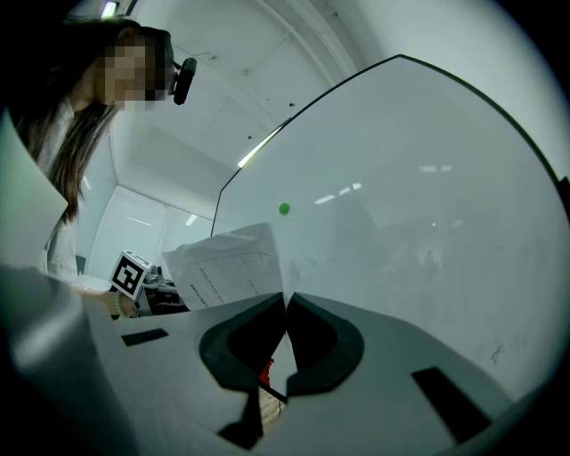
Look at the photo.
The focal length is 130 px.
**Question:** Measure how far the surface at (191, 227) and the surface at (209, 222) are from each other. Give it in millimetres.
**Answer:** approx 423 mm

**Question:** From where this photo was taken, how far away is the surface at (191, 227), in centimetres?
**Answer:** 262.2 cm or so.

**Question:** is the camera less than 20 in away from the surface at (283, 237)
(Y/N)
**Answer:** Y

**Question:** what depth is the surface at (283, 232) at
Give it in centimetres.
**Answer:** 31.9 cm from the camera.

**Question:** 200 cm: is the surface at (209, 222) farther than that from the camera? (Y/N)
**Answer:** Y

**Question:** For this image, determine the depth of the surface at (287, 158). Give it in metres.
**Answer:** That's 0.410 m.

